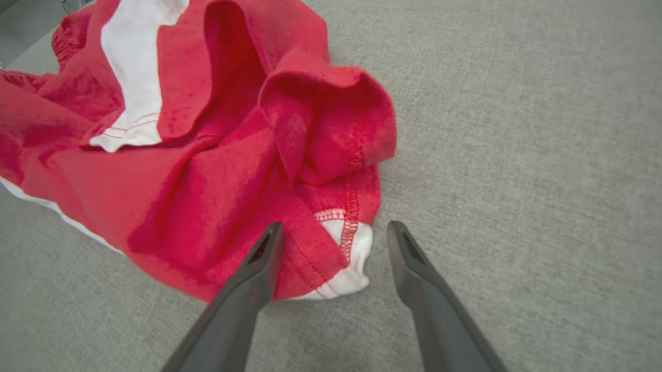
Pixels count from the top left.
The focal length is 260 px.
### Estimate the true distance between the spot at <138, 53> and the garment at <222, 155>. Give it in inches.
Close to 3 in.

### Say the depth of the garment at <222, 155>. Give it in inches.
I'd say 4 in.

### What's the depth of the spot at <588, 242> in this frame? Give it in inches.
I'd estimate 4 in.

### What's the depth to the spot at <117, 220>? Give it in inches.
4 in.

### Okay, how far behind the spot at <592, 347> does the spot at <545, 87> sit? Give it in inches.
The spot at <545, 87> is 2 in farther back.

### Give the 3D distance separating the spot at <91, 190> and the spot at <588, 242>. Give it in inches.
roughly 8 in

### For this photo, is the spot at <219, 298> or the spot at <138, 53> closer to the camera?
Going with the spot at <219, 298>.

